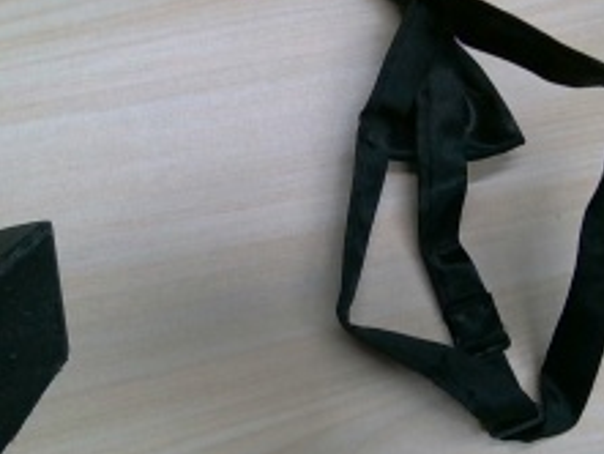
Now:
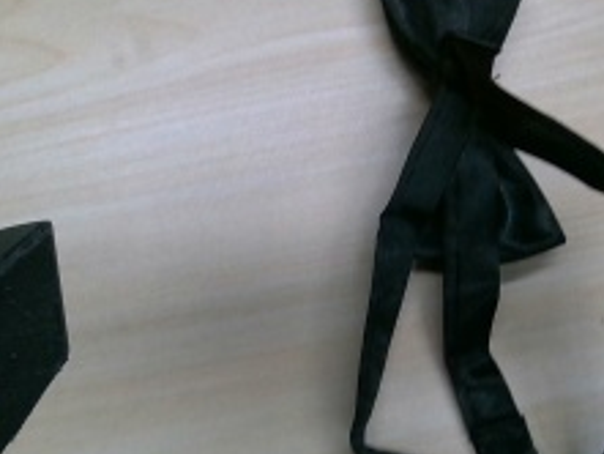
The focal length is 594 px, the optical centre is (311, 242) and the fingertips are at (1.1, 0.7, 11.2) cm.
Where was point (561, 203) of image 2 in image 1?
[521, 112]
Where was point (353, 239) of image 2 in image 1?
[334, 143]
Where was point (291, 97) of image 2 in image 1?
[274, 17]
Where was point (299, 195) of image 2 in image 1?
[284, 104]
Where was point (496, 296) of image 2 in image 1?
[463, 191]
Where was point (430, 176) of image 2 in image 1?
[402, 83]
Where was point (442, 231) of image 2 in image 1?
[414, 133]
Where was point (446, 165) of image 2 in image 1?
[417, 73]
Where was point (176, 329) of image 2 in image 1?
[173, 223]
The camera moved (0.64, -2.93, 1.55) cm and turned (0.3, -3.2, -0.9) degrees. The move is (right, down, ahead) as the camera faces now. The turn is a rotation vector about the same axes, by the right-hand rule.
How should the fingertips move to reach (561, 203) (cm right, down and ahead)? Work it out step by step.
Match in image 1: (521, 112)
Lens distortion: small
Corrected for the turn = (521, 112) rotated by (-0.3, 3.2, 0.9) degrees = (561, 116)
Shift in y = 116 - 203 = -87 px
Pixels from centre = 116 - 242 = -126 px
Depth = (focal length × move down - pixels from centre × move ahead) / shift = (594 × (-2.93) - (-126) × 1.55) / (-87) = (-1740.42 - (-195.3)) / (-87) = -1545.12 / (-87) = 17.8 cm
Right of the camera = (x - centre x) × depth / focal length = (561 - 311) × 17.8 / 594 = 7.5 cm
Down from the camera = (y - centre y) × depth / focal length = (203 - 242) × 17.8 / 594 = -1.2 cm
From the fingertips = (right, down, depth) - fingertips = (7.5, -1.2, 17.8) - (1.1, 0.7, 11.2) = (6.4, -1.9, 6.6) cm
Between the fingers? no
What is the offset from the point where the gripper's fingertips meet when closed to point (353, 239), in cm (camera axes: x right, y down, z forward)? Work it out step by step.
Match in image 1: (334, 143)
Lens distortion: small
Corrected for the turn = (334, 143) rotated by (-0.3, 3.2, 0.9) degrees = (369, 146)
Shift in y = 146 - 239 = -93 px
Pixels from centre = 146 - 242 = -96 px
Depth = (focal length × move down - pixels from centre × move ahead) / shift = (594 × (-2.93) - (-96) × 1.55) / (-93) = (-1740.42 - (-148.8)) / (-93) = -1591.62 / (-93) = 17.1 cm
Right of the camera = (x - centre x) × depth / focal length = (353 - 311) × 17.1 / 594 = 1.2 cm
Down from the camera = (y - centre y) × depth / focal length = (239 - 242) × 17.1 / 594 = -0.1 cm
From the fingertips = (right, down, depth) - fingertips = (1.2, -0.1, 17.1) - (1.1, 0.7, 11.2) = (0.1, -0.8, 5.9) cm
Between the fingers? no
